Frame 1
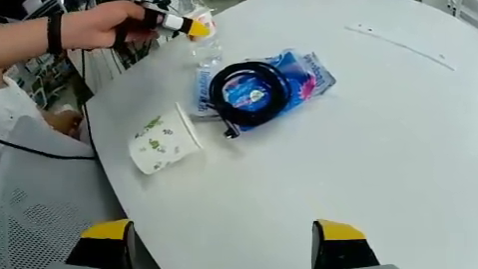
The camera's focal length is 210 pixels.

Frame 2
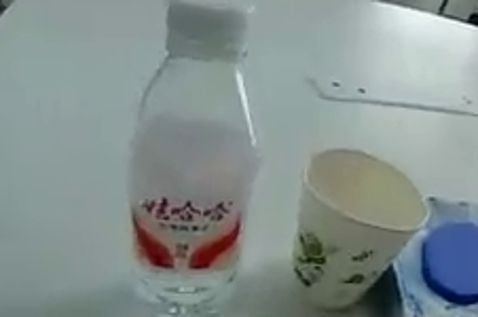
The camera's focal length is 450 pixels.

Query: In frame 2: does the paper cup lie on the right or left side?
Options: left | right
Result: right
